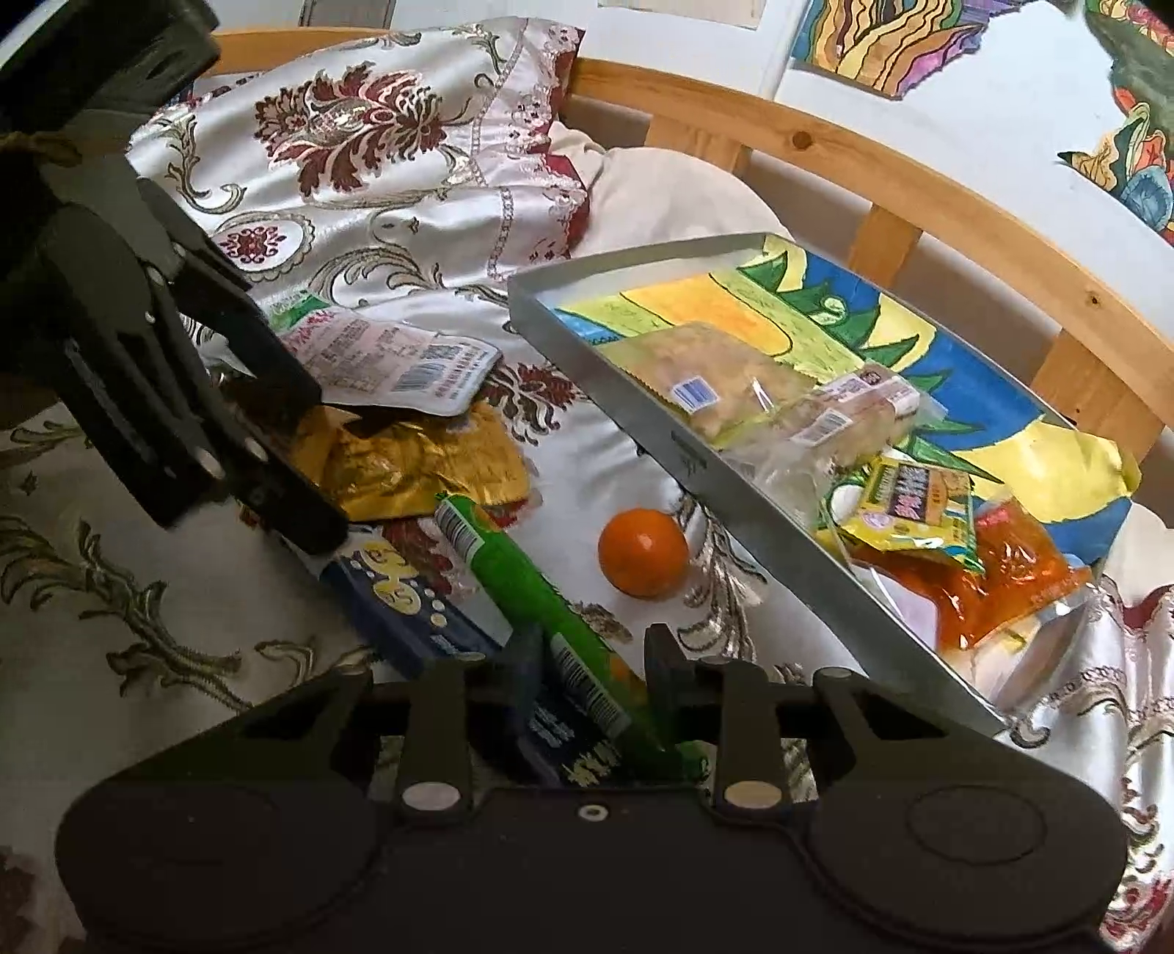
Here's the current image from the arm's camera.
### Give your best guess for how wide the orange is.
The real width of the orange is roughly 3.3 cm.

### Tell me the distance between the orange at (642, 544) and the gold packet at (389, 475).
The segment joining the orange at (642, 544) and the gold packet at (389, 475) has a length of 10.4 cm.

